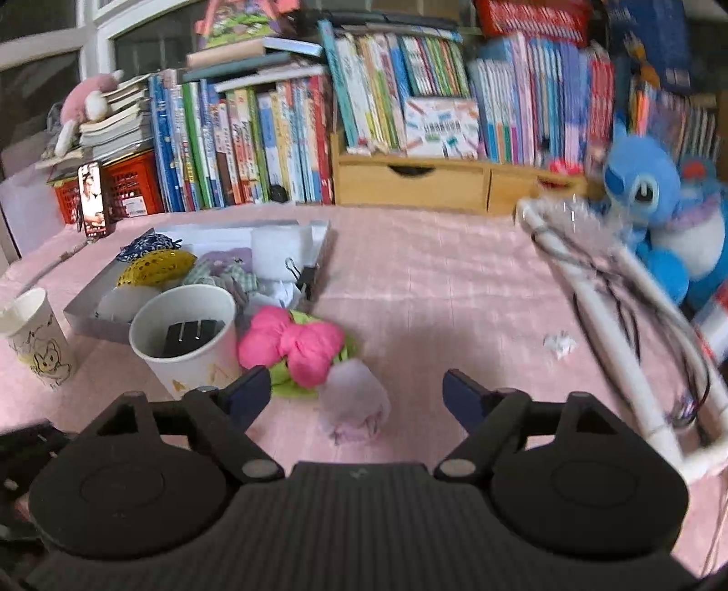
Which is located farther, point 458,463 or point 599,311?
point 599,311

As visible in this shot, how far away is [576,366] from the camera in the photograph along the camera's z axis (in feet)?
0.816

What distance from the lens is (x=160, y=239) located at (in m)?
0.378

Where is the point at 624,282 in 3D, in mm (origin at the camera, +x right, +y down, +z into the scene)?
(327, -9, 329)

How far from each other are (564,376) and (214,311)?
0.917 ft

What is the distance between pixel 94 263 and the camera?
0.440m

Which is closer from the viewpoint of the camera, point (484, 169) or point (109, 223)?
point (484, 169)

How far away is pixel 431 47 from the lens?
0.439 m

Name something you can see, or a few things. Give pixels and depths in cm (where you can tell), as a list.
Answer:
- shallow grey tray (87, 314)
- green cloth (287, 384)
- yellow dotted pouch (155, 268): 31.2 cm
- white paper cup (182, 341): 20.0 cm
- pink tablecloth (432, 282): 35.9 cm
- pink bow-shaped cushion (291, 346): 20.7 cm

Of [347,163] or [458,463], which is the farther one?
[347,163]

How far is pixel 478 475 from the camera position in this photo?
5.4 cm

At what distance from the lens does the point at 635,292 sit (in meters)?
0.315

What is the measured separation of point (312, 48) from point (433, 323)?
0.452 metres

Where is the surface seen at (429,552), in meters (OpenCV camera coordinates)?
(0.010, 0.037, 0.036)

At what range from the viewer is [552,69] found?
390 mm

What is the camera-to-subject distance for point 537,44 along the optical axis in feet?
1.221

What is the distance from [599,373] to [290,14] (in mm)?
699

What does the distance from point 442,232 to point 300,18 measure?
0.452m
